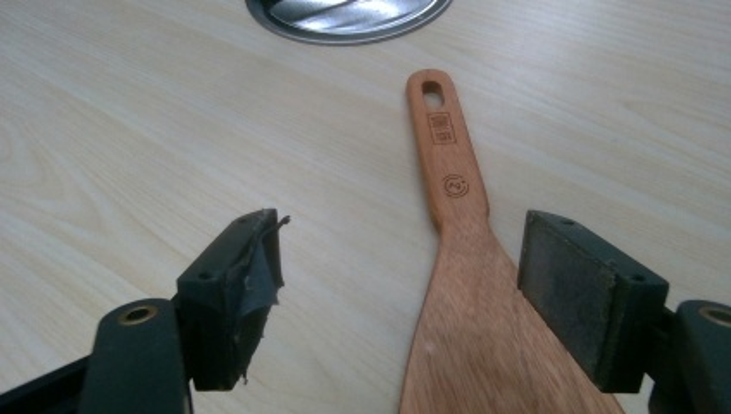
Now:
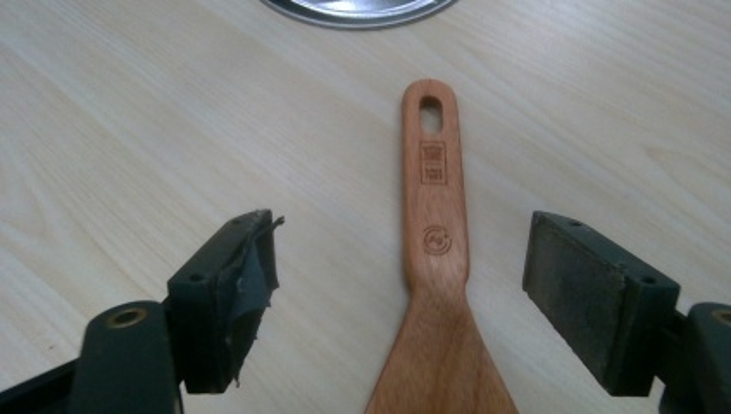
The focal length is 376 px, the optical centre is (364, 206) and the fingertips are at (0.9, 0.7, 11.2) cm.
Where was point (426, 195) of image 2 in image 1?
[439, 152]
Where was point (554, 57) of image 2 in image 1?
[530, 46]
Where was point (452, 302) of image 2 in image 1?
[479, 233]
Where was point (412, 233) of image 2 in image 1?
[433, 183]
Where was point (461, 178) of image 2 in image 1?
[468, 137]
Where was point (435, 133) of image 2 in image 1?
[439, 107]
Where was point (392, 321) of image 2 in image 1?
[425, 261]
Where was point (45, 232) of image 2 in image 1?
[100, 224]
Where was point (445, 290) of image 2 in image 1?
[470, 224]
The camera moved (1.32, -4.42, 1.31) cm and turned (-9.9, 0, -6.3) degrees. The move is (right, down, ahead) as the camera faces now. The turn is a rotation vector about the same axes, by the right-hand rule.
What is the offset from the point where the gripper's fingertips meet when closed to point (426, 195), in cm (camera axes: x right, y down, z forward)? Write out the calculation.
Same point in image 1: (439, 152)
Lens distortion: small
Corrected for the turn = (439, 152) rotated by (9.9, 0, 6.3) degrees = (451, 93)
Parallax in y = 93 - 195 = -102 px
Pixels from centre = 93 - 206 = -113 px
Depth = (focal length * move down - pixels from centre * move ahead) / parallax = (376 * (-4.42) - (-113) * 1.31) / (-102) = (-1661.92 - (-148.03)) / (-102) = -1513.89 / (-102) = 14.8 cm
Right of the camera = (x - centre x) * depth / focal length = (426 - 364) * 14.8 / 376 = 2.4 cm
Down from the camera = (y - centre y) * depth / focal length = (195 - 206) * 14.8 / 376 = -0.4 cm
From the fingertips = (right, down, depth) - fingertips = (2.4, -0.4, 14.8) - (0.9, 0.7, 11.2) = (1.5, -1.1, 3.6) cm
Between the fingers? no
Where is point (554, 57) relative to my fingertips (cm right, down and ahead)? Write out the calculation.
Same point in image 1: (530, 46)
Lens distortion: small
Corrected for the turn = (530, 46) rotated by (9.9, 0, 6.3) degrees = (567, -16)
Parallax in y = -16 - 57 = -73 px
Pixels from centre = -16 - 206 = -222 px
Depth = (focal length * move down - pixels from centre * move ahead) / parallax = (376 * (-4.42) - (-222) * 1.31) / (-73) = (-1661.92 - (-290.82)) / (-73) = -1371.1 / (-73) = 18.8 cm
Right of the camera = (x - centre x) * depth / focal length = (554 - 364) * 18.8 / 376 = 9.5 cm
Down from the camera = (y - centre y) * depth / focal length = (57 - 206) * 18.8 / 376 = -7.5 cm
From the fingertips = (right, down, depth) - fingertips = (9.5, -7.5, 18.8) - (0.9, 0.7, 11.2) = (8.6, -8.2, 7.6) cm
Between the fingers? no
